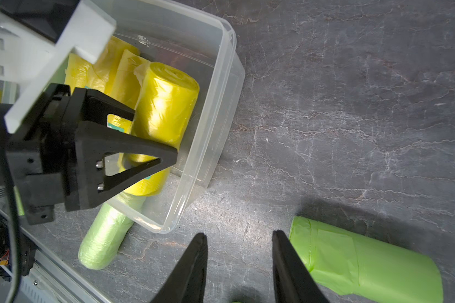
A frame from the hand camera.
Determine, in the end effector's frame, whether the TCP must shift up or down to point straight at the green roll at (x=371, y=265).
It's down.
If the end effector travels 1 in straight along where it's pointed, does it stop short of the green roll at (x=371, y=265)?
yep
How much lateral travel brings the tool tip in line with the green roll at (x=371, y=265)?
12.3 cm right, more or less.
